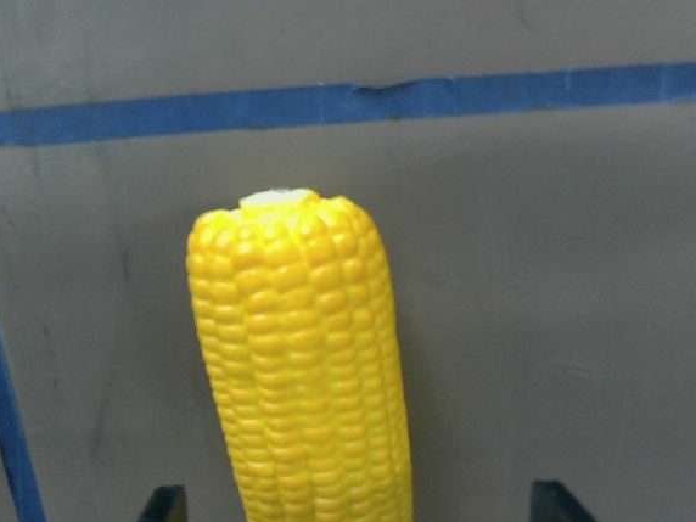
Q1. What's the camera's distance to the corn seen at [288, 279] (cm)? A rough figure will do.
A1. 12 cm

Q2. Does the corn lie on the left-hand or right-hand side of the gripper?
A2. left

